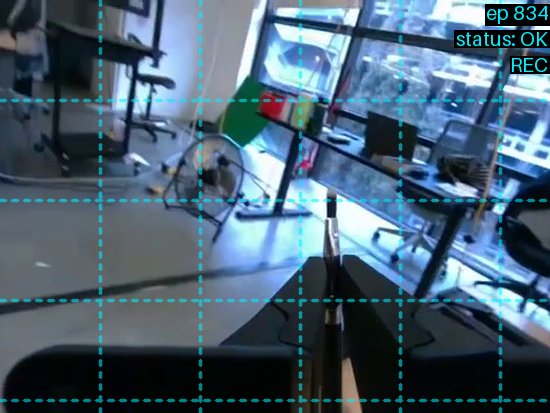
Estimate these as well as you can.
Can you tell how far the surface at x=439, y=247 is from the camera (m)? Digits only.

1.92

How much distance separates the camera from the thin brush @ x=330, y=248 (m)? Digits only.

0.11

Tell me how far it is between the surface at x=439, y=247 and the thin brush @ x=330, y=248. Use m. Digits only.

2.02

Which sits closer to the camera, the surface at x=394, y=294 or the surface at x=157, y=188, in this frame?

surface at x=394, y=294

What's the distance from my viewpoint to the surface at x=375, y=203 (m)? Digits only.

3.48

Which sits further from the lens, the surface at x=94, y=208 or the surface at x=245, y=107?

surface at x=245, y=107

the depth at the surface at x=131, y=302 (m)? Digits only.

1.65

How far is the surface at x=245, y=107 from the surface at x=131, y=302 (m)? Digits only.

3.08

